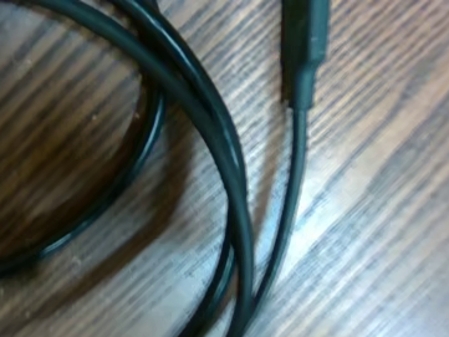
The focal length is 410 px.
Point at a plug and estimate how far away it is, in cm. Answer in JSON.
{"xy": [306, 57], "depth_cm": 9.4}
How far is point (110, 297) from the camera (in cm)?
11.9
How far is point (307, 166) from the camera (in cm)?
11.7
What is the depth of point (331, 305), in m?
0.142
